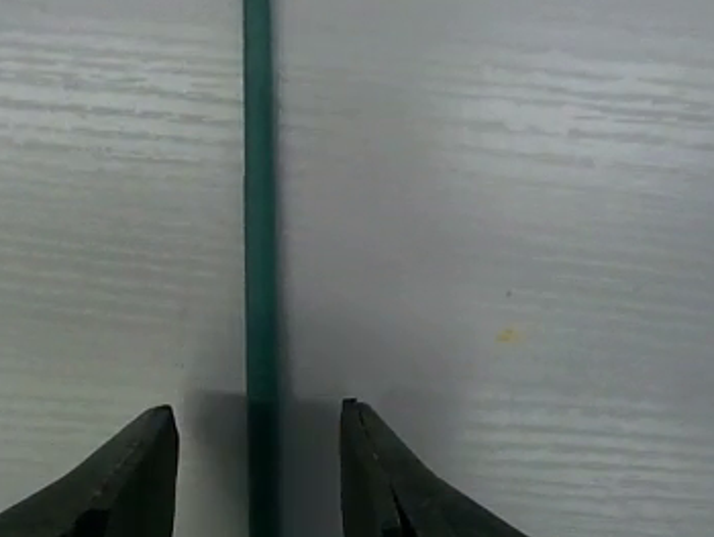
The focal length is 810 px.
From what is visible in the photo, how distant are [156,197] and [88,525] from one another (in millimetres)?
77

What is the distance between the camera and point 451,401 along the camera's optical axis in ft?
0.511

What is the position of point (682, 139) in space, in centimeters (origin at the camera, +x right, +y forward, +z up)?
(5.7, 15.0, 2.3)

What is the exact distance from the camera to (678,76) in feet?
0.487

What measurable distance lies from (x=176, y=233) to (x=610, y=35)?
3.37 inches

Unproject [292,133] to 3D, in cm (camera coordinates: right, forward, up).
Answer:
(-1.2, 15.0, 2.5)

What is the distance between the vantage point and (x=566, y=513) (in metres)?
0.158

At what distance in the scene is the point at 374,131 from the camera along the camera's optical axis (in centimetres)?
15.0

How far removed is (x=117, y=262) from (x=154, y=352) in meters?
0.019

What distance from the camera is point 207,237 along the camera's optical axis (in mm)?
152

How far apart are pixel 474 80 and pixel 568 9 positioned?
0.020 metres

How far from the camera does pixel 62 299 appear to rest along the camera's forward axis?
0.154m

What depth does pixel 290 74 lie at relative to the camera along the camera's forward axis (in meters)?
0.149

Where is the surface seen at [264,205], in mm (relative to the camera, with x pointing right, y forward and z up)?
(-18, 151, 12)

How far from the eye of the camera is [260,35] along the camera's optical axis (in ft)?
0.484

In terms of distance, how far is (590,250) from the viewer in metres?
0.152

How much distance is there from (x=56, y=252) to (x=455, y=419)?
0.084 meters
